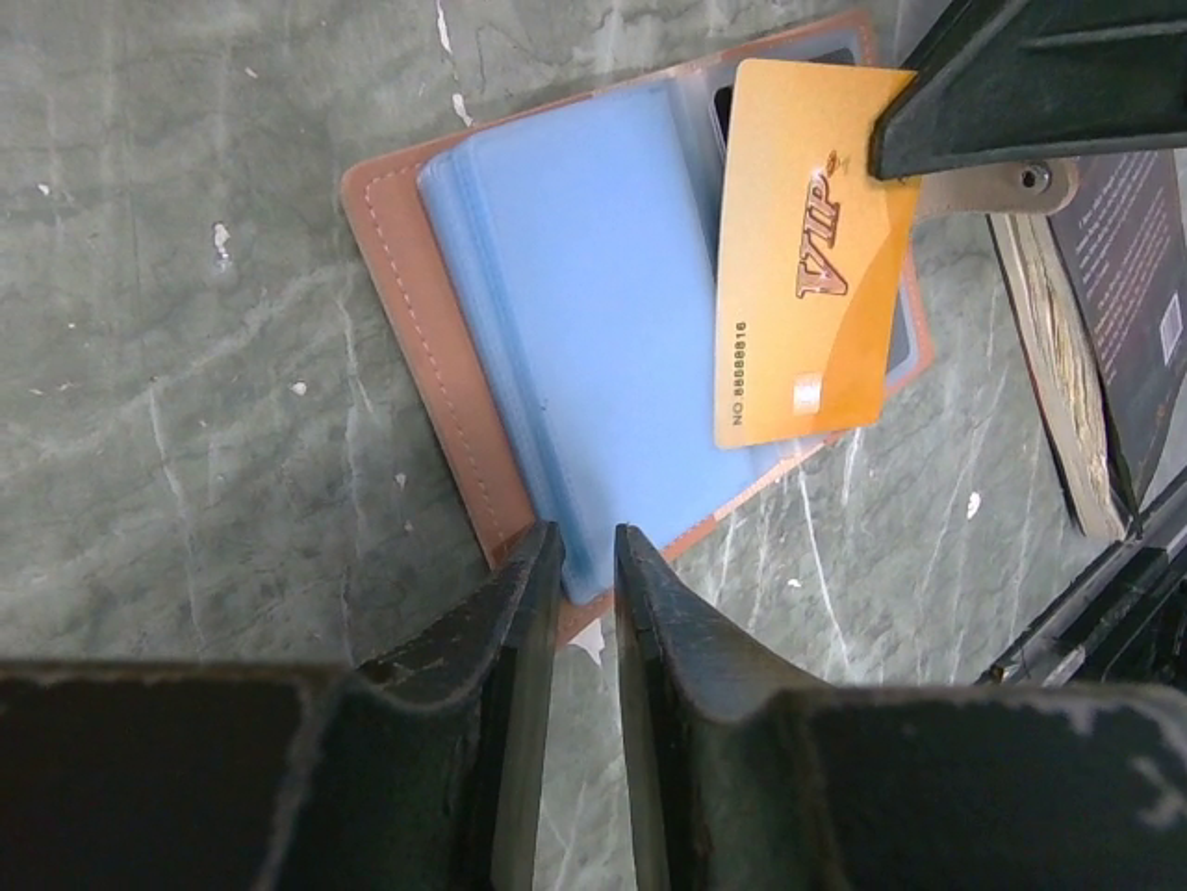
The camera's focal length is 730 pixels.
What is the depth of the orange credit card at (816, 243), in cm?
16.6
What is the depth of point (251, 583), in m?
0.123
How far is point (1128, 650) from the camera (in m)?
0.358
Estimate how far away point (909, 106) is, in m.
0.156
